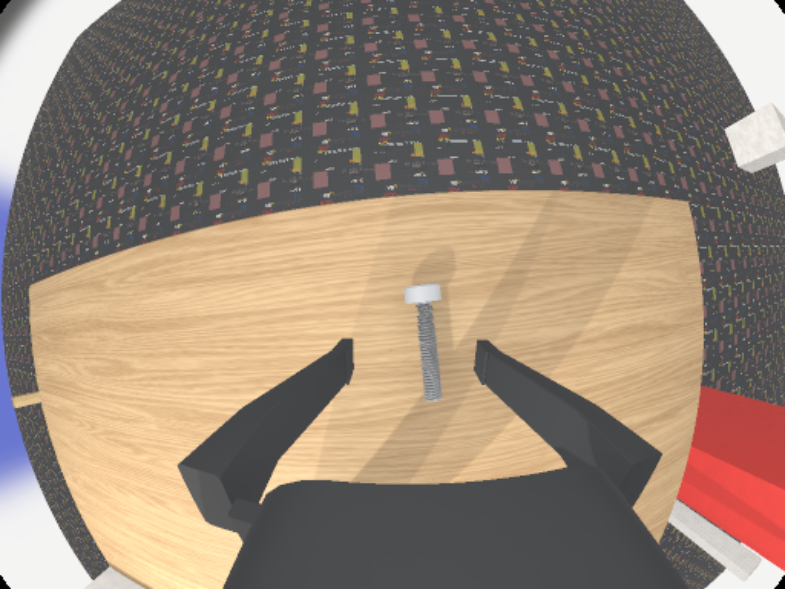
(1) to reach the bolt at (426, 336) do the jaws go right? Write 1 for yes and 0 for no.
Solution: 1
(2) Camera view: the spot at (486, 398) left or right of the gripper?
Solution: right
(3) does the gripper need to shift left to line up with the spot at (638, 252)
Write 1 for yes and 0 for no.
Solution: 0
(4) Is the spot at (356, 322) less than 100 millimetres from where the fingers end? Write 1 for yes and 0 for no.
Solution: 0
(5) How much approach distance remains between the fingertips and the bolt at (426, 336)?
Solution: 15 centimetres
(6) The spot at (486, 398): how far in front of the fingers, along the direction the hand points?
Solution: 16 centimetres
